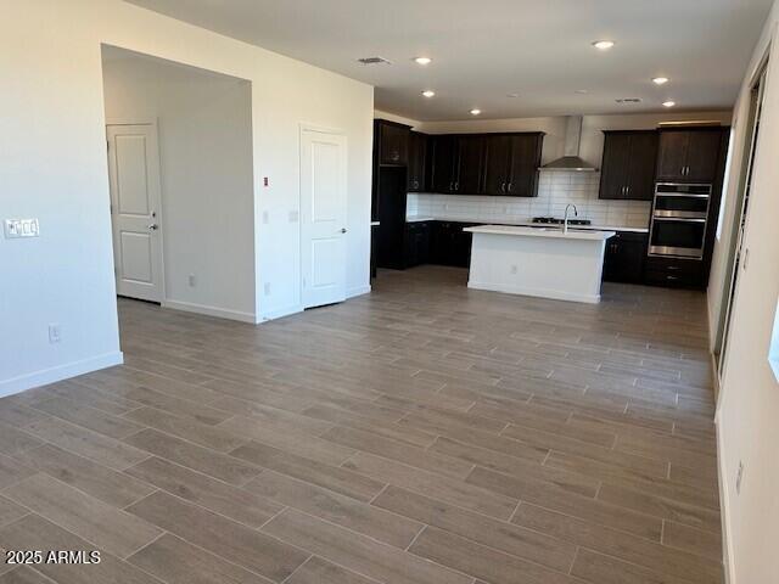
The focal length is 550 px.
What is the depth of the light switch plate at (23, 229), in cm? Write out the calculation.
Edge pixels: (3, 229), (39, 227)
True size ≈ 23.9 cm
Size in the image = sqrt((39 - 3)^2 + (229 - 227)^2) = 36 px
Depth = focal length * true size / size in the image = 550 * 23.9 / 36 = 365.1 cm
